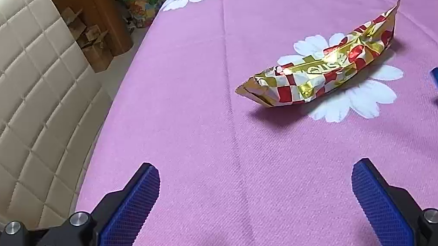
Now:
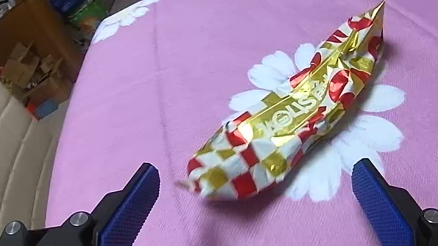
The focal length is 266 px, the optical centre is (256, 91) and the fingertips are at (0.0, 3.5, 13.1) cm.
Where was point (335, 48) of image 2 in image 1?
[358, 35]
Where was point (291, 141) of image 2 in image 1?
[318, 77]
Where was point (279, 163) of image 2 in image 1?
[308, 90]
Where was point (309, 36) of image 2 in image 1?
[342, 29]
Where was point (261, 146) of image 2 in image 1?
[298, 77]
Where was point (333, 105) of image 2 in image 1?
[349, 64]
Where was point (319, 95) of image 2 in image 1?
[342, 62]
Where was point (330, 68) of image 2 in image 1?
[352, 44]
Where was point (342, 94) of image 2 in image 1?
[356, 58]
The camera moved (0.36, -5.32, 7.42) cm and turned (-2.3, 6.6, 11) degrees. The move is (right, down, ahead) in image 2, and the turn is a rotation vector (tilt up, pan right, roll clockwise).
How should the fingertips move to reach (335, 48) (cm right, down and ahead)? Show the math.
Same point in image 1: (358, 35)
Lens distortion: too large to triangulate
Estimated depth ≈ 18.0 cm
Right of the camera ≈ 5.6 cm
Down from the camera ≈ -3.0 cm
From the fingertips = (right, down, depth) - fingertips = (5.6, -3.0, 18.0) - (0.0, 3.5, 13.1) = (5.6, -6.5, 4.9) cm
Would closing now pinch that exact spot? no
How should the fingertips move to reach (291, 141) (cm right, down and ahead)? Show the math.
Same point in image 1: (318, 77)
Lens distortion: small
Corrected for the turn = (318, 77) rotated by (2.3, -6.6, -11) degrees = (282, 58)
Disparity in y = 58 - 141 = -83 px
Pixels from centre = 58 - 91 = -33 px
Depth = (focal length * move down - pixels from centre * move ahead) / disparity = (266 * (-5.32) - (-33) * 7.42) / (-83) = (-1415.12 - (-244.86)) / (-83) = -1170.26 / (-83) = 14.1 cm
Right of the camera = (x - centre x) * depth / focal length = (291 - 256) * 14.1 / 266 = 1.9 cm
Down from the camera = (y - centre y) * depth / focal length = (141 - 91) * 14.1 / 266 = 2.7 cm
From the fingertips = (right, down, depth) - fingertips = (1.9, 2.7, 14.1) - (0.0, 3.5, 13.1) = (1.9, -0.8, 1.0) cm
Would closing now pinch that exact spot? maybe
